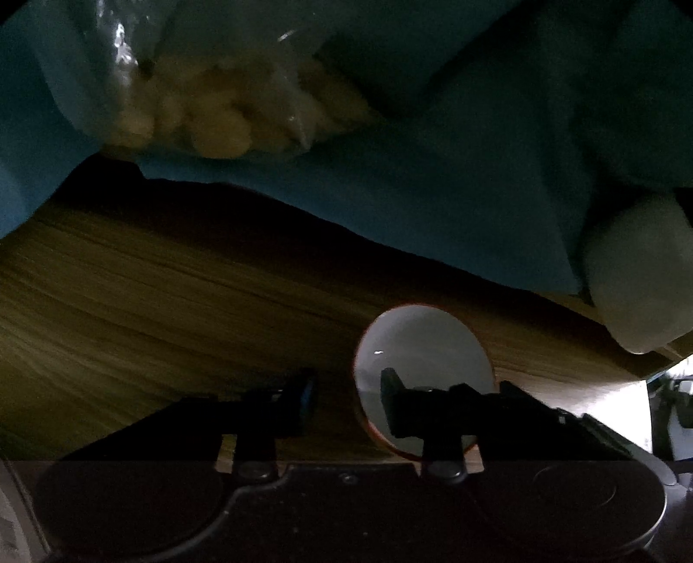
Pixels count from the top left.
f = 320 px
Q: Calculate the distance from the surface at <544, 130> to the blue sheet seen at <433, 195>. (in metres)
A: 0.081 meters
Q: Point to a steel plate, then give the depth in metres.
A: I'd need a view that shows the steel plate, and this one doesn't.
Q: Point to the small bowl, then give the depth in metres.
A: <427, 341>, 0.169 meters
